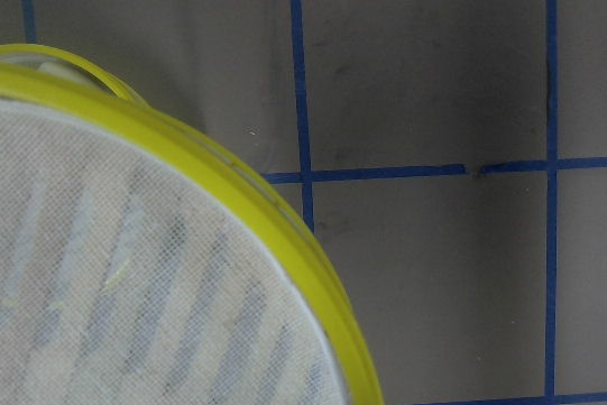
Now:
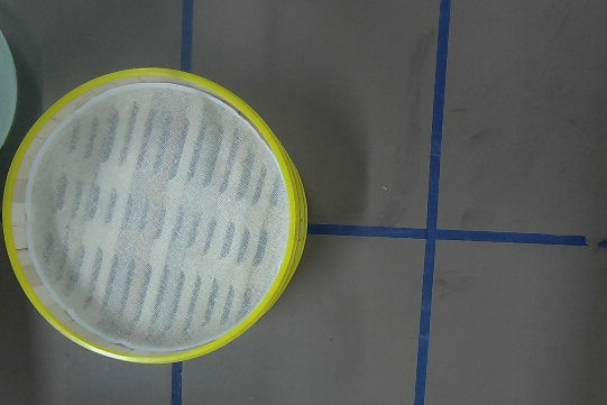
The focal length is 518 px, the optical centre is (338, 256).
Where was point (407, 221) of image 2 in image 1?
[280, 166]
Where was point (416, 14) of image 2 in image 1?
out of view
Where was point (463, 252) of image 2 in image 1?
[342, 193]
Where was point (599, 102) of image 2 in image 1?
[464, 22]
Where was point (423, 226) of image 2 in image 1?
[297, 169]
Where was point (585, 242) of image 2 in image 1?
[465, 170]
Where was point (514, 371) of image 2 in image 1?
[407, 309]
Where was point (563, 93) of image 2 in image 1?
[426, 16]
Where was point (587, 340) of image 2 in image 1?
[477, 270]
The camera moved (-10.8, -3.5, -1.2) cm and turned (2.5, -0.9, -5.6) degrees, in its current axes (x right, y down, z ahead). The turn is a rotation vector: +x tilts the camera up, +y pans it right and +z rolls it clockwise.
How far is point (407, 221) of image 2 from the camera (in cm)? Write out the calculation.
In image 1: (280, 166)
Lens distortion: small
With the camera's turn undone = (280, 166) rotated by (-2.5, 0.9, 5.6) degrees = (296, 184)
Disparity in x = 296 - 407 = -111 px
Pixels from centre = 296 - 338 = -42 px
Depth = (focal length * move right - pixels from centre * move ahead) / disparity = (518 * (-10.8) - (-42) * (-1.2)) / (-111) = (-5594.4 - 50.4) / (-111) = -5644.8 / (-111) = 50.9 cm
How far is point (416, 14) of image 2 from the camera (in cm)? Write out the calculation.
In image 1: out of view, so can't triangulate
Depth ~ 48.8 cm
